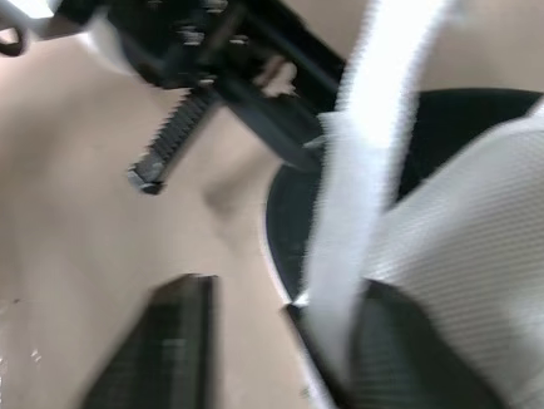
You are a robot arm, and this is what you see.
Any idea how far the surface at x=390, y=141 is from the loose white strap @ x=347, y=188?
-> 1.0 centimetres.
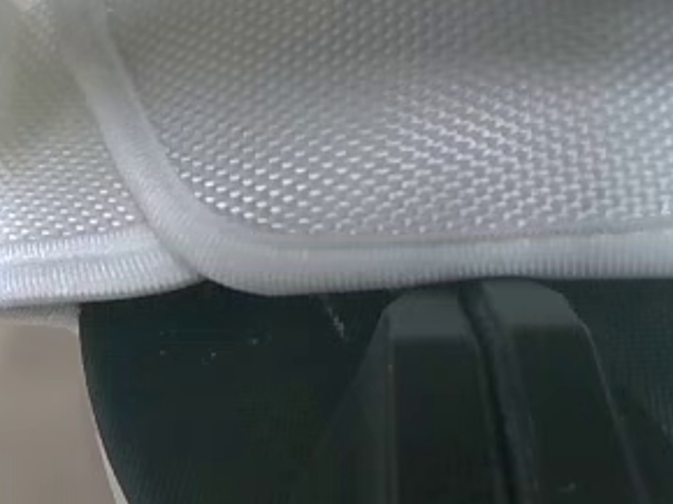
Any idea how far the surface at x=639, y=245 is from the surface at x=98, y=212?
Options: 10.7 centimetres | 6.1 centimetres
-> 6.1 centimetres
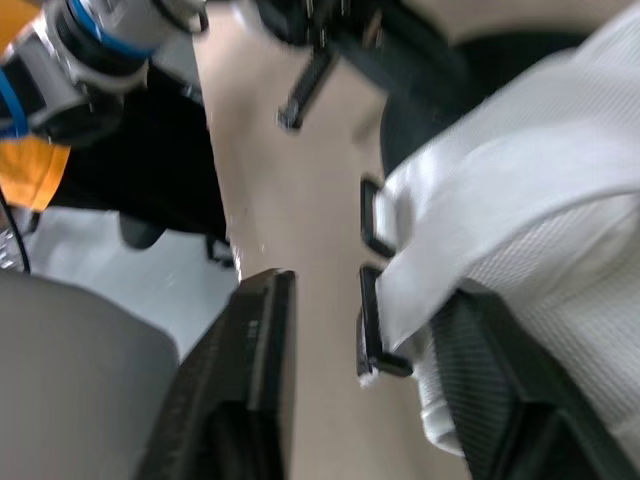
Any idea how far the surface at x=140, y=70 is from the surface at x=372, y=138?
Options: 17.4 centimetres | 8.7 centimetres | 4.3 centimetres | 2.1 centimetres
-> 17.4 centimetres
